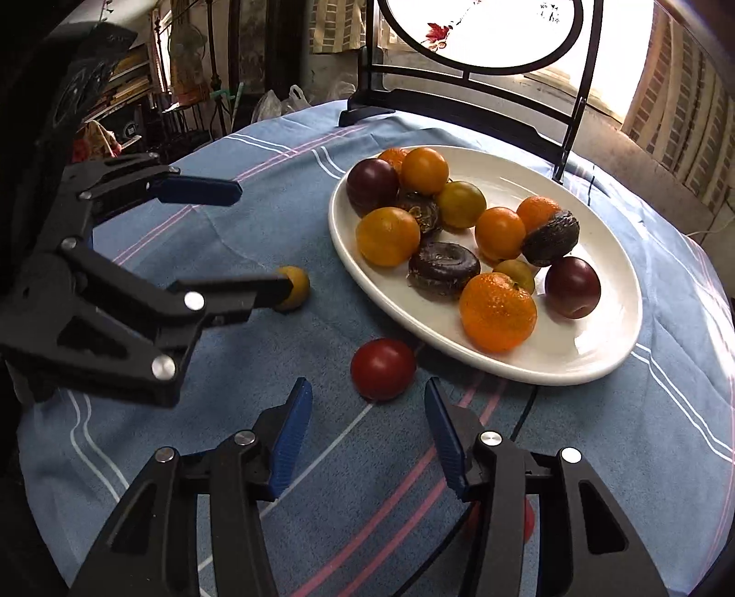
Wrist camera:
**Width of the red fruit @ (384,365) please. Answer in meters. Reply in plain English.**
0.029 metres, roughly.

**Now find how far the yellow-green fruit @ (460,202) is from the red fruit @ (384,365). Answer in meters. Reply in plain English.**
Best guess: 0.135 metres.

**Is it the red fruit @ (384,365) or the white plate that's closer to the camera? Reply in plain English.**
The closer one is the red fruit.

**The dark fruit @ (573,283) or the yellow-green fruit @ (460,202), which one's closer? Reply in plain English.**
That's the dark fruit.

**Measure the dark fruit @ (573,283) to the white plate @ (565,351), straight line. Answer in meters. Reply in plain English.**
It comes to 0.042 metres.

